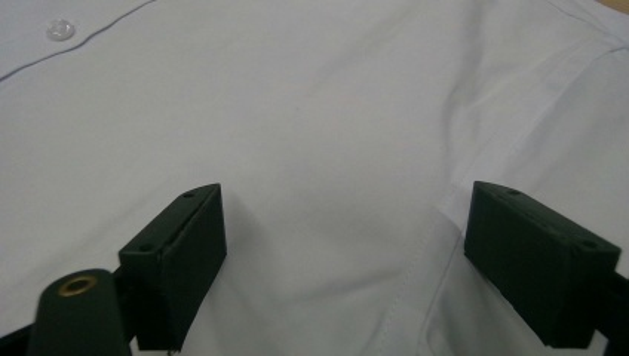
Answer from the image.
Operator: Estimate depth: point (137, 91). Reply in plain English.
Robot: The distance between the lens and point (137, 91) is 13.7 centimetres.
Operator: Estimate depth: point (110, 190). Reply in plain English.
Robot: The distance between the lens and point (110, 190) is 11.3 centimetres.
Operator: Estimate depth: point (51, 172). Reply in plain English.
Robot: The distance between the lens and point (51, 172) is 11.7 centimetres.
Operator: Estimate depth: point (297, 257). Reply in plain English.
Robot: The distance between the lens and point (297, 257) is 10.2 centimetres.
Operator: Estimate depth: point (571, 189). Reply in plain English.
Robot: The distance between the lens and point (571, 189) is 11.3 centimetres.
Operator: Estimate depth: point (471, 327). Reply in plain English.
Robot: The distance between the lens and point (471, 327) is 7.9 centimetres.
